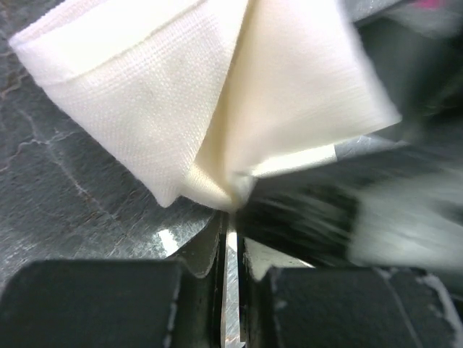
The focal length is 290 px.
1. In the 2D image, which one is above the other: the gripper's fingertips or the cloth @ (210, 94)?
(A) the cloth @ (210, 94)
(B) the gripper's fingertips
(A) the cloth @ (210, 94)
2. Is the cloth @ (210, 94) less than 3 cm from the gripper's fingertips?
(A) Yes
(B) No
(B) No
